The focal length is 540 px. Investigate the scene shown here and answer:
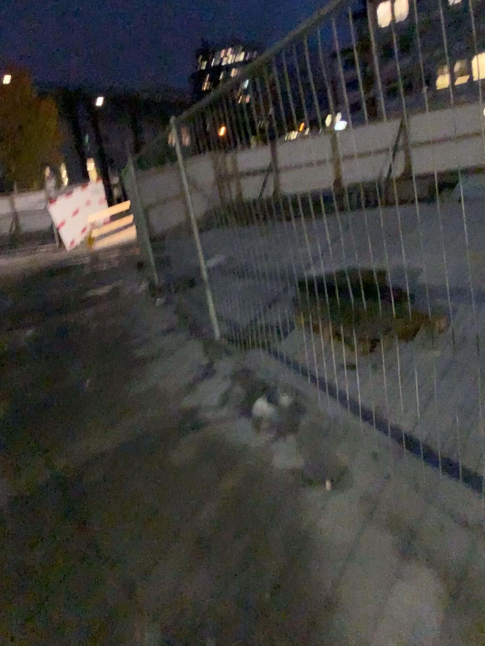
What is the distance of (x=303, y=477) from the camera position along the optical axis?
105 inches

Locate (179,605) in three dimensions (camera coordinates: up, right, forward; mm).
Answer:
(-1080, -231, 1998)

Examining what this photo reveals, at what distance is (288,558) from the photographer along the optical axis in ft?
7.01

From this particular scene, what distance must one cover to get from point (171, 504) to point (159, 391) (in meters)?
1.72

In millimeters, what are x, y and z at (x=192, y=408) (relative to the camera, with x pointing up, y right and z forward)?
(-667, -354, 3850)

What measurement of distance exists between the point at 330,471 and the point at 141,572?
1.01m

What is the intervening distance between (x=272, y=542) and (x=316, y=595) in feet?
1.16

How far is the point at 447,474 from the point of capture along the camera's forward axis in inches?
95.6

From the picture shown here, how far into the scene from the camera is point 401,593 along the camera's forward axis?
1.86m

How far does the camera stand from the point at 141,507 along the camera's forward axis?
8.85 ft

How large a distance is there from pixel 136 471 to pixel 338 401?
4.13 feet

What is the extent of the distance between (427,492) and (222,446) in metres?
1.29

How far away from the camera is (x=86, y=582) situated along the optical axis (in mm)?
2213

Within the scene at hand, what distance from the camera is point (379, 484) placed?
245 centimetres

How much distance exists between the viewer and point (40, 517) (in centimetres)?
279

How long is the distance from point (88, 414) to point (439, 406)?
8.37ft

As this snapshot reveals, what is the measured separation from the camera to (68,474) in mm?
3207

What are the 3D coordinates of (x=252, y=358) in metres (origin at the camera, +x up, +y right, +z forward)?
(-0.30, 0.08, 3.76)
